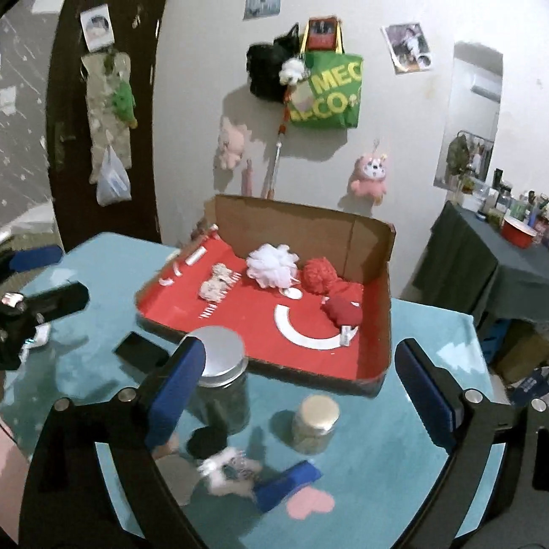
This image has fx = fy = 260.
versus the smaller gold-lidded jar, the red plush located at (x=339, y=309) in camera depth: farther
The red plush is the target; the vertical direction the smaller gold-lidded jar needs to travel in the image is up.
